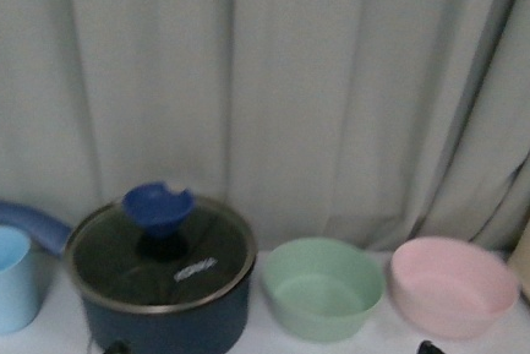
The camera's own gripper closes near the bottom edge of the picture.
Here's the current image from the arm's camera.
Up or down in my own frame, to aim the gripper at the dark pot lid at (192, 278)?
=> down
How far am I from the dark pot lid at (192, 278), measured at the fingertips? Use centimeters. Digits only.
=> 31.0
